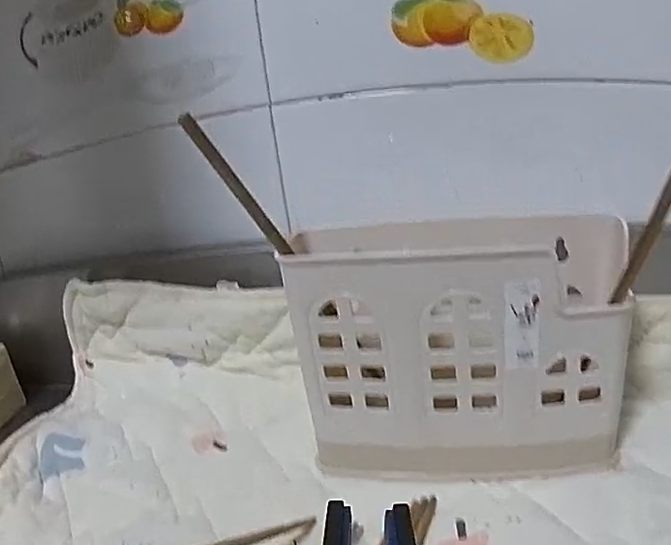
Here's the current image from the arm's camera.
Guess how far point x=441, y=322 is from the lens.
~309 mm.
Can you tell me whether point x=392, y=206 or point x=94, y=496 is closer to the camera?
Point x=94, y=496.
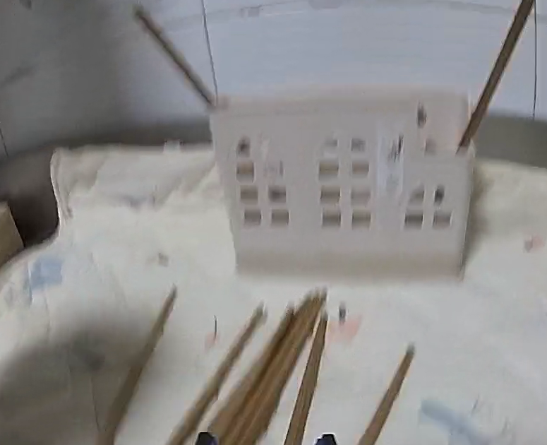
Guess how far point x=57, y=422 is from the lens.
~234 mm.
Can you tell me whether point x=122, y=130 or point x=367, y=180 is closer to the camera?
Point x=367, y=180.
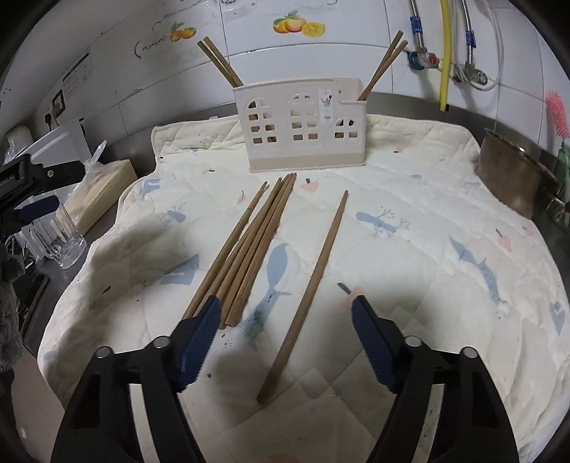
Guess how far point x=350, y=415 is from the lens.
~96 mm.
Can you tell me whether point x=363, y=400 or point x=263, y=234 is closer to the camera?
Point x=363, y=400.
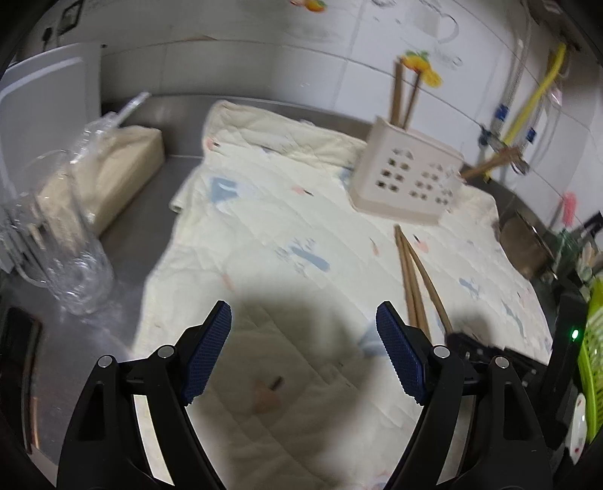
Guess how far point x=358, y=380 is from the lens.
~167 mm.
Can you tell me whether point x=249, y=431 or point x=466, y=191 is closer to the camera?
Point x=249, y=431.
